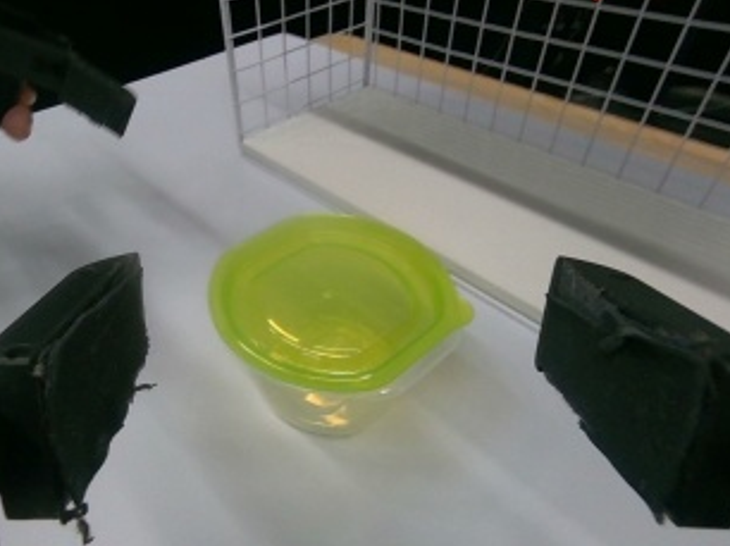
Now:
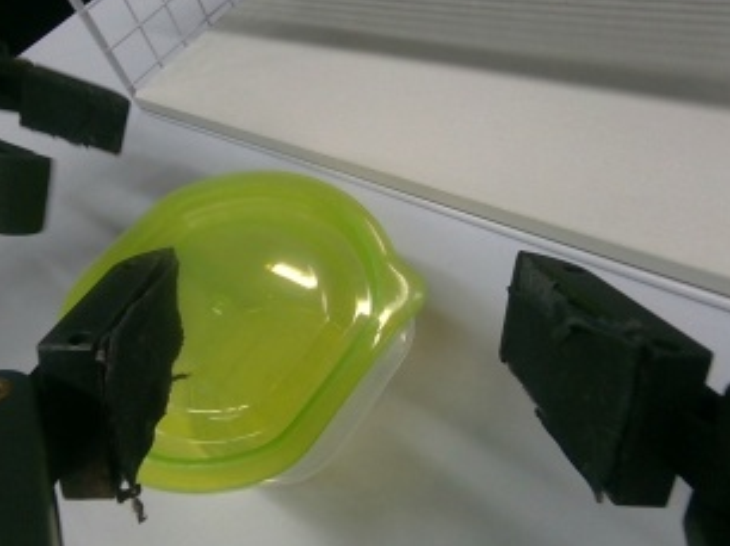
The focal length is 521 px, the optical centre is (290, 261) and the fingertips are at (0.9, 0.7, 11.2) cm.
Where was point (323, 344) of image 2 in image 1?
[390, 339]
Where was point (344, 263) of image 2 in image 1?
[417, 290]
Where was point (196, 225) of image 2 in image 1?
[320, 240]
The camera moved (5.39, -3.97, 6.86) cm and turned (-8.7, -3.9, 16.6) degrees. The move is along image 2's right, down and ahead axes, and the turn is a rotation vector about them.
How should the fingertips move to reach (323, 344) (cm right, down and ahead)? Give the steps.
Same point in image 1: (390, 339)
Lens distortion: small
Without the rotation = (390, 339) rotated by (8.7, 3.9, -16.6) degrees = (433, 224)
Disparity in y = 224 - 344 = -120 px
Pixels from centre = 224 - 261 = -37 px
Depth = (focal length × move down - pixels from centre × move ahead) / disparity = (521 × (-3.97) - (-37) × 6.86) / (-120) = (-2068.37 - (-253.82)) / (-120) = -1814.55 / (-120) = 15.1 cm
Right of the camera = (x - centre x) × depth / focal length = (323 - 290) × 15.1 / 521 = 1.0 cm
Down from the camera = (y - centre y) × depth / focal length = (344 - 261) × 15.1 / 521 = 2.4 cm
From the fingertips = (right, down, depth) - fingertips = (1.0, 2.4, 15.1) - (0.9, 0.7, 11.2) = (0.1, 1.7, 3.9) cm
Between the fingers? no
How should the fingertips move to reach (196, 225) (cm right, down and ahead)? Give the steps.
Same point in image 1: (320, 240)
Lens distortion: small
Without the rotation = (320, 240) rotated by (8.7, 3.9, -16.6) degrees = (337, 147)
Disparity in x = 337 - 196 = 141 px
Pixels from centre = 337 - 290 = 47 px
Depth = (focal length × move right - pixels from centre × move ahead) / disparity = (521 × 5.39 - 47 × 6.86) / 141 = (2808.19 - 322.42) / 141 = 2485.77 / 141 = 17.6 cm
Right of the camera = (x - centre x) × depth / focal length = (196 - 290) × 17.6 / 521 = -3.2 cm
Down from the camera = (y - centre y) × depth / focal length = (225 - 261) × 17.6 / 521 = -1.2 cm
From the fingertips = (right, down, depth) - fingertips = (-3.2, -1.2, 17.6) - (0.9, 0.7, 11.2) = (-4.1, -1.9, 6.4) cm
Between the fingers? no
